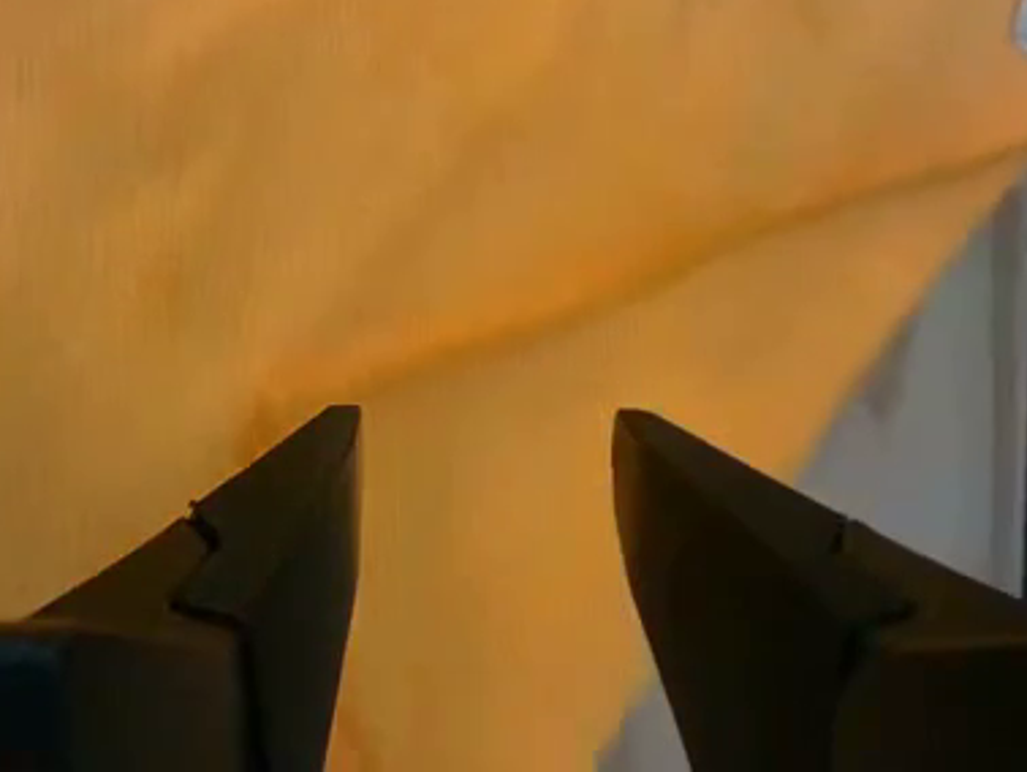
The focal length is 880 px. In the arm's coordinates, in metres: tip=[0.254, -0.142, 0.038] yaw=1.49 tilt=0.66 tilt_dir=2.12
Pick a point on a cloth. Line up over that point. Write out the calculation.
Cloth: at (120, 120)
Going straight down, the gripper lands at: (355, 416)
Offset right in the picture: about -0.038 m
Offset up in the picture: about 0.043 m
Picture right, in the arm's axes = (cos(yaw), sin(yaw)) = (cos(1.49), sin(1.49)) = (0.081, 0.997)
Picture up, in the arm's axes = (-sin(yaw), cos(yaw)) = (-0.997, 0.081)
Move = offset right * picture right + offset up * picture up = -0.038 * (0.081, 0.997) + 0.043 * (-0.997, 0.081) = (-0.046, -0.034) m
New position = tip + move = (0.254, -0.142) + (-0.046, -0.034) = (0.208, -0.176) m
Length of the move = sqrt((-0.046)^2 + (-0.034)^2) = 0.057 m
Already lined up (within 0.02 m)? 0.057 >= 0.02, so no
